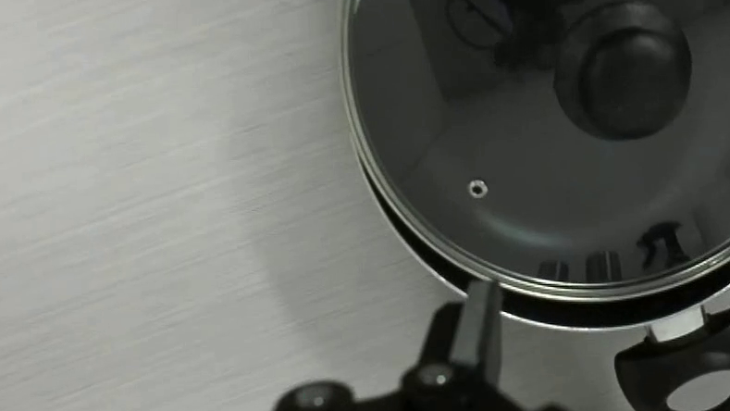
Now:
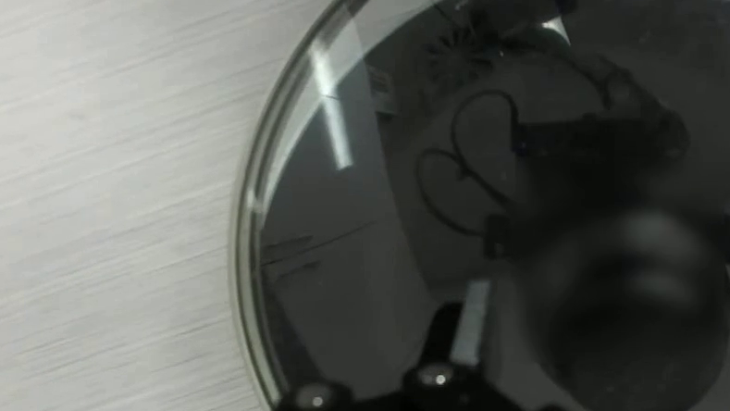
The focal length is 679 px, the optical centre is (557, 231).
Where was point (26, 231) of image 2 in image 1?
[94, 46]
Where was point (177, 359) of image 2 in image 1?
[235, 154]
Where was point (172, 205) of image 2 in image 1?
[222, 23]
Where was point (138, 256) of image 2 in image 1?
[196, 68]
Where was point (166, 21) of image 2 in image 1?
out of view
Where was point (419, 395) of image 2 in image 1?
on the gripper
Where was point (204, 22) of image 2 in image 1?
out of view
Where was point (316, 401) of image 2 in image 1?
on the gripper
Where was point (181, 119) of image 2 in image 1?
out of view
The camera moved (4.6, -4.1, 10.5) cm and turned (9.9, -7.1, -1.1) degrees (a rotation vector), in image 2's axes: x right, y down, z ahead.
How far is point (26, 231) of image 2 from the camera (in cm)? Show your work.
Same point in image 1: (94, 46)
Lens distortion: small
Without the rotation = (94, 46) rotated by (-9.9, 7.1, 1.1) degrees = (222, 169)
Disparity in x = 222 - 26 = 196 px
Pixels from centre = 222 - 557 = -335 px
Depth = (focal length * move right - pixels from centre * move ahead) / disparity = (679 * 4.6 - (-335) * 10.5) / 196 = (3123.4 - (-3517.5)) / 196 = 6640.9 / 196 = 33.9 cm
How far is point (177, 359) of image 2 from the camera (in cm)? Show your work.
Same point in image 1: (235, 154)
Lens distortion: small
Without the rotation = (235, 154) rotated by (-9.9, 7.1, 1.1) degrees = (335, 268)
Disparity in x = 335 - 177 = 158 px
Pixels from centre = 335 - 557 = -222 px
Depth = (focal length * move right - pixels from centre * move ahead) / disparity = (679 * 4.6 - (-222) * 10.5) / 158 = (3123.4 - (-2331)) / 158 = 5454.4 / 158 = 34.5 cm
